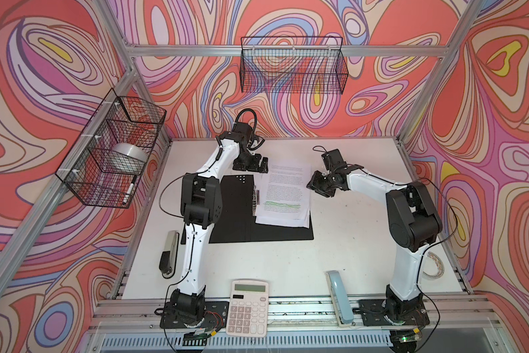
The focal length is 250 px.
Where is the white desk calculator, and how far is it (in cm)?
(249, 299), 75.5 cm
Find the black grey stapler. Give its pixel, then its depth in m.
(167, 263), 0.797 m
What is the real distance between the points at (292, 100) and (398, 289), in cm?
82.1
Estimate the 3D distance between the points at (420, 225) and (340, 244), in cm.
40.5
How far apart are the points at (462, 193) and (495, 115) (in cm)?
27.9
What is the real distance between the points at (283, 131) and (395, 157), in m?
0.559
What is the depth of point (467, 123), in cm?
85.3
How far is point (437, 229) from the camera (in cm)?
54.2
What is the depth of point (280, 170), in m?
1.115
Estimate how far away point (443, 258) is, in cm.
86.5
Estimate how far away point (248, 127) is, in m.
0.890
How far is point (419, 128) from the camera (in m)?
1.149
